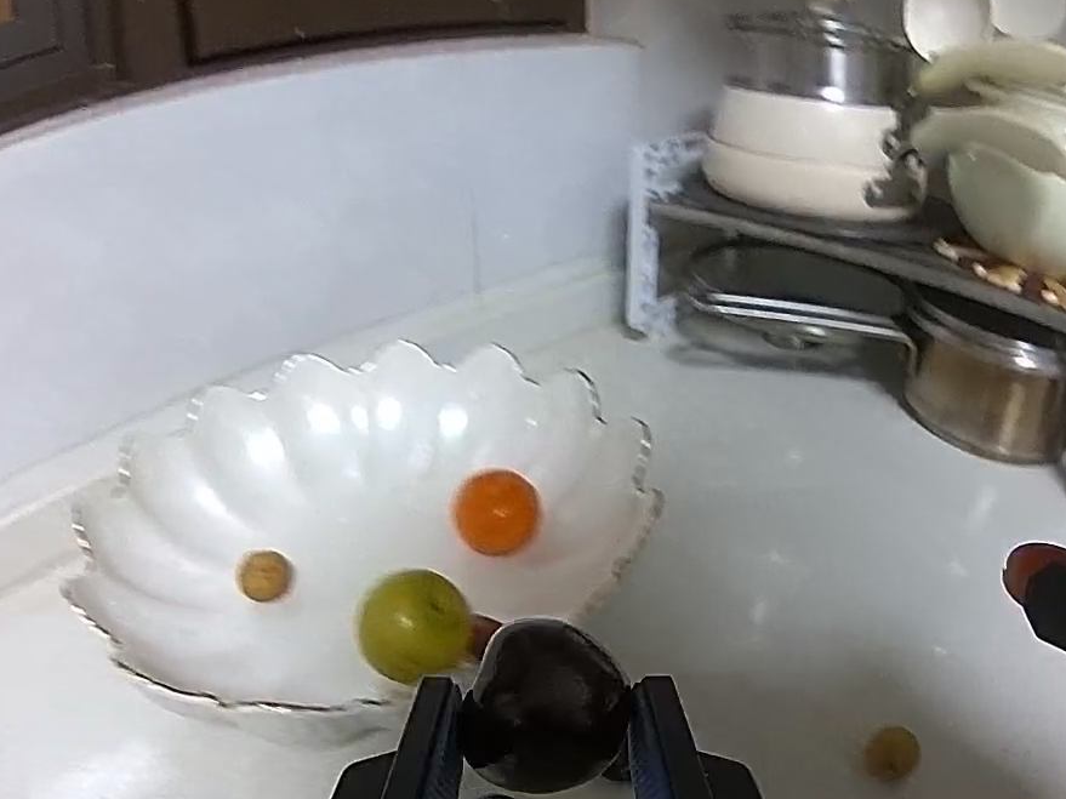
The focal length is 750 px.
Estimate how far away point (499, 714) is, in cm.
11.1
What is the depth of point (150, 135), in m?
0.34
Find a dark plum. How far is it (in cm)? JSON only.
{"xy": [548, 709], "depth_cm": 11.0}
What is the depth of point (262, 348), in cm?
45.4
